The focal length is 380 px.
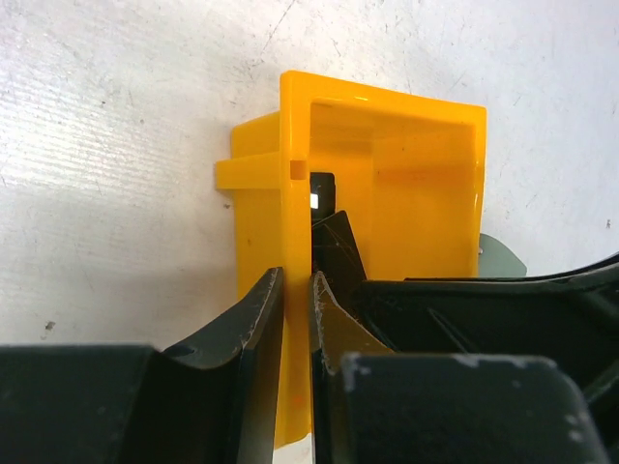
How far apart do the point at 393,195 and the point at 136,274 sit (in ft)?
0.504

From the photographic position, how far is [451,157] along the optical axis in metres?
0.205

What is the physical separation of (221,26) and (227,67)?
0.020 m

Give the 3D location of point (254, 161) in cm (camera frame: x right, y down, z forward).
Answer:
(-2.2, -3.1, 16.0)

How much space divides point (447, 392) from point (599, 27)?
549mm

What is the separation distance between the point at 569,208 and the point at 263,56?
390 mm

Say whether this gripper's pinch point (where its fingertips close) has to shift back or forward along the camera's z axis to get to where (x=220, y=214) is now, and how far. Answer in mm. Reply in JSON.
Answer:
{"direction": "forward", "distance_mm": 54}

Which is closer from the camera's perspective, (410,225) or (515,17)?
(410,225)

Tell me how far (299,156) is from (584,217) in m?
0.454

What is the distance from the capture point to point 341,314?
0.099 meters

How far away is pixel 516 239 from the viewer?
0.368 metres

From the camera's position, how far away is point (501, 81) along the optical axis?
0.328 metres

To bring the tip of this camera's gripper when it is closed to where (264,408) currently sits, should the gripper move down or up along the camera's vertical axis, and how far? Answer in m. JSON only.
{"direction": "down", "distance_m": 0.027}

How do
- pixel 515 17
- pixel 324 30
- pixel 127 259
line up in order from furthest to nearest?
pixel 515 17 > pixel 324 30 > pixel 127 259

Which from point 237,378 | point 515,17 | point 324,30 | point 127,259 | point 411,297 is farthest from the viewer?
point 515,17

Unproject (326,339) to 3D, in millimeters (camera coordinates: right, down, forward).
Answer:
(4, 22, 83)

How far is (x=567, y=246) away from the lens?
1.407ft

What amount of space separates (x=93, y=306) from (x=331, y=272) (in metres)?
0.125

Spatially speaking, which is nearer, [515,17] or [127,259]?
[127,259]

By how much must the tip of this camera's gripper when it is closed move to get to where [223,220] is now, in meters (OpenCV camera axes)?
(-0.040, -0.025, 0.055)

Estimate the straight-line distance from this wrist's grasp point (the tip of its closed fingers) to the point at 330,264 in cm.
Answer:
7.9

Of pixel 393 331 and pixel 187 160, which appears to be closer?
pixel 393 331

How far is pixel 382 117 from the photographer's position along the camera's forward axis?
0.168 meters

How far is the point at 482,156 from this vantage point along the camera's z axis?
7.74 inches

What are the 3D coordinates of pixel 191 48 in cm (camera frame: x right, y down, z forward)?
(-5.7, -9.3, 18.6)

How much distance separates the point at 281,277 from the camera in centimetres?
14.1

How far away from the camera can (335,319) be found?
0.096 meters
